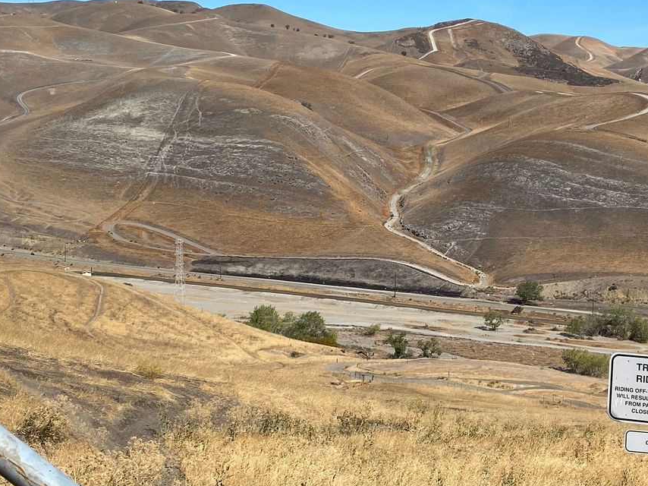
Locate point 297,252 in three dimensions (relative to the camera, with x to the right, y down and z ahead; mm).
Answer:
(-1852, 769, 76689)

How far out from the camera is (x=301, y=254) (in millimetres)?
75683

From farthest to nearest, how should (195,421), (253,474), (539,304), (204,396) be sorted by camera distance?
(539,304) → (204,396) → (195,421) → (253,474)

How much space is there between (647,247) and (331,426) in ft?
198

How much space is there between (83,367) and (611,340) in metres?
36.8

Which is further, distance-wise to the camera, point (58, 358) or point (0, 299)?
point (0, 299)

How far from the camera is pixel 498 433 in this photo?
57.6 feet

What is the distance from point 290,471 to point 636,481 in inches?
187

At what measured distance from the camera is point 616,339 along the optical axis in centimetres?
5048

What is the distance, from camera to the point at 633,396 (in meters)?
5.89

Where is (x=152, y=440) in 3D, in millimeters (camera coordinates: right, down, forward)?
(-2153, 2529, 13301)

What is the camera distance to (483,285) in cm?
6959

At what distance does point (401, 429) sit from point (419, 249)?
61221 millimetres

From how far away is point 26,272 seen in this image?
122 feet

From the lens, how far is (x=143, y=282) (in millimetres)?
63585

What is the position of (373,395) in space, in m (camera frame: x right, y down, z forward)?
(1.21, 3.66, 24.42)

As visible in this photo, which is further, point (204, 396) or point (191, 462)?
point (204, 396)

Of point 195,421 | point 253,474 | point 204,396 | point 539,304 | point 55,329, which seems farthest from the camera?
point 539,304

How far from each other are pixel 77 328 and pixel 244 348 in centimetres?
510

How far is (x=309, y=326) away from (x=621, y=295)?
28879 mm

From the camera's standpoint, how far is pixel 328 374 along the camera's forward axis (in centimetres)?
2871

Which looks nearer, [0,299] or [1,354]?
[1,354]

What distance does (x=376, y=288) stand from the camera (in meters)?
68.1
